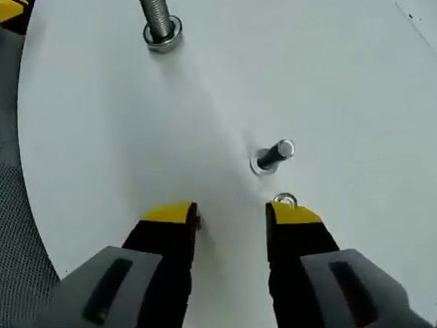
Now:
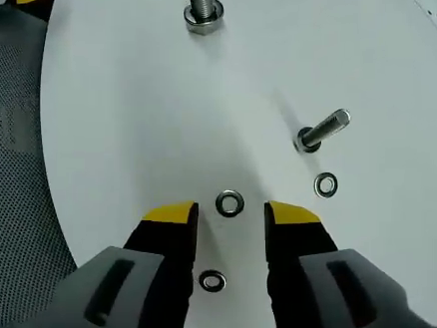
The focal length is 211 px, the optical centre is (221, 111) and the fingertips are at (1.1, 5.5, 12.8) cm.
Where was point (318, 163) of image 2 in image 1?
[277, 183]
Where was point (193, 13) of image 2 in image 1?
[151, 32]
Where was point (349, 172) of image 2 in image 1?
[314, 187]
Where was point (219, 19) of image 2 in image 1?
[179, 36]
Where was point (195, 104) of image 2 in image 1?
[154, 124]
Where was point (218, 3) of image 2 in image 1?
[177, 20]
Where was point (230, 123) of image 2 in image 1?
[189, 143]
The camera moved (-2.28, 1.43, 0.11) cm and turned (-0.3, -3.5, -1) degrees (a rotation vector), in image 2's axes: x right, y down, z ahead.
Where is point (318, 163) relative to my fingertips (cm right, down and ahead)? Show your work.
Same point in image 1: (277, 183)
Lens distortion: too large to triangulate
Estimated depth ~ 14.0 cm
Right of the camera ~ 7.2 cm
Down from the camera ~ 3.8 cm
From the fingertips = (right, down, depth) - fingertips = (7.2, 3.8, 14.0) - (1.1, 5.5, 12.8) = (6.1, -1.7, 1.2) cm
Between the fingers? no
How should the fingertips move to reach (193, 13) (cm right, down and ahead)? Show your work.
Same point in image 1: (151, 32)
Lens distortion: too large to triangulate
Estimated depth ~ 16.7 cm
Right of the camera ~ -2.4 cm
Down from the camera ~ -8.5 cm
From the fingertips = (right, down, depth) - fingertips = (-2.4, -8.5, 16.7) - (1.1, 5.5, 12.8) = (-3.5, -14.0, 3.9) cm
Between the fingers? no
